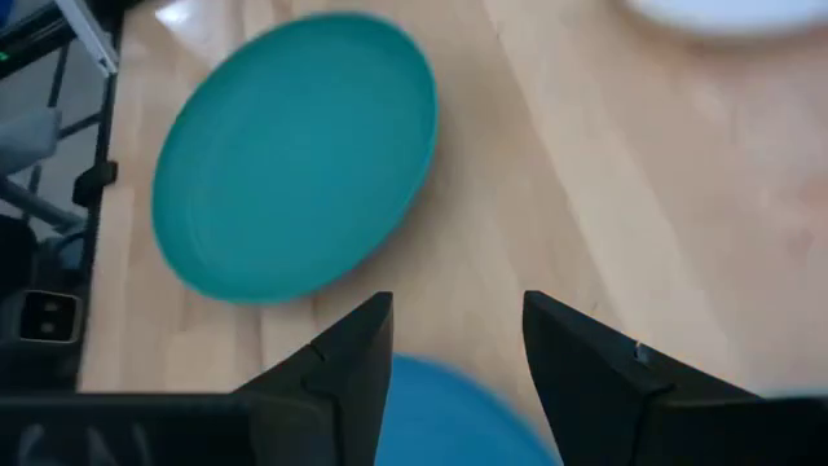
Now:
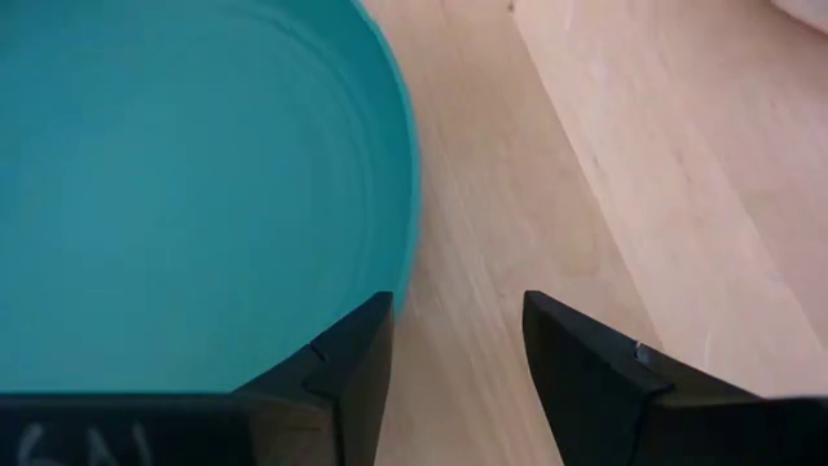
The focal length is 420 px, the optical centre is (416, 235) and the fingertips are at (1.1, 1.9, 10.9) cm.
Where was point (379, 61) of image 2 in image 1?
[422, 70]
